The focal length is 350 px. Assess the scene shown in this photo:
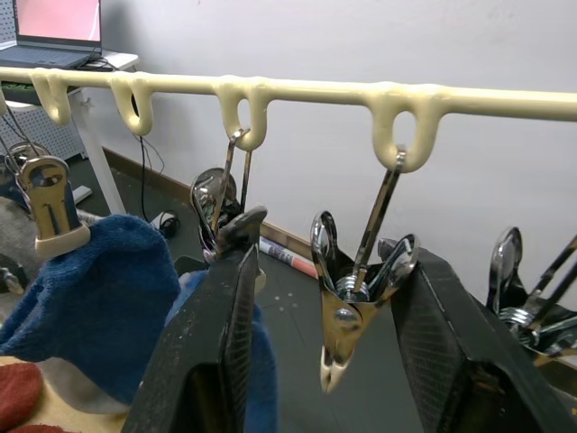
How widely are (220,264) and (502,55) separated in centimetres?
75.5

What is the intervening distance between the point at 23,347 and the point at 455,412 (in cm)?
18.2

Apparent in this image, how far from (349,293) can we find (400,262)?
1.7cm

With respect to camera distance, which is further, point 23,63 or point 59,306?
point 23,63

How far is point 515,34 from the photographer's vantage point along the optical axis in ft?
2.022

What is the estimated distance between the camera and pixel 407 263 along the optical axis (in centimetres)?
7.9

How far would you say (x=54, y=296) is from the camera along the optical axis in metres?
0.153

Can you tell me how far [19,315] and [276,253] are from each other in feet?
3.326

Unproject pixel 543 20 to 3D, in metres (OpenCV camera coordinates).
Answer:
(0.427, -0.323, 0.587)

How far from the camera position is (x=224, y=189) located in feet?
0.339

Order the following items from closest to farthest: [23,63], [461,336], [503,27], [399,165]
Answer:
1. [461,336]
2. [399,165]
3. [503,27]
4. [23,63]

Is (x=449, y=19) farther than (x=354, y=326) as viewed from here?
Yes

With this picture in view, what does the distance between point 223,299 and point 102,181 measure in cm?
112.5

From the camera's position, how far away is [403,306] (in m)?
0.086

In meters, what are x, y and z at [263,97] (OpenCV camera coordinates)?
(-0.007, -0.033, 0.100)

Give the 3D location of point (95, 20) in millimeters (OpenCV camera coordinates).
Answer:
(-535, -531, 964)

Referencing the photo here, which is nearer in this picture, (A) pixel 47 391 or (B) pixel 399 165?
(B) pixel 399 165

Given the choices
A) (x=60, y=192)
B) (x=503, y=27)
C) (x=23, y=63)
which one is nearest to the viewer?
(x=60, y=192)

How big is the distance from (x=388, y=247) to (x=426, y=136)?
0.028 meters

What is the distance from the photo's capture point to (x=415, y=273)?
8.0 cm

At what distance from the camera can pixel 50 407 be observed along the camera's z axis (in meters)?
0.288

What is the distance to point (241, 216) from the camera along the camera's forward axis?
0.310 ft

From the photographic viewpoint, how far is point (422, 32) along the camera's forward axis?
0.688 metres
